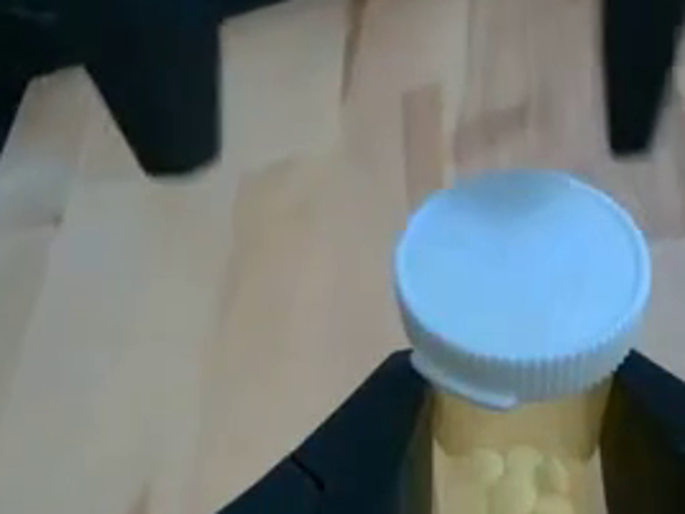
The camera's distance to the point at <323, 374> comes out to 27 cm.
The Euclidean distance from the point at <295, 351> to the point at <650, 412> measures 21 cm.
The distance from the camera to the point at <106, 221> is 36 cm.
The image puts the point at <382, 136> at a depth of 32 cm.
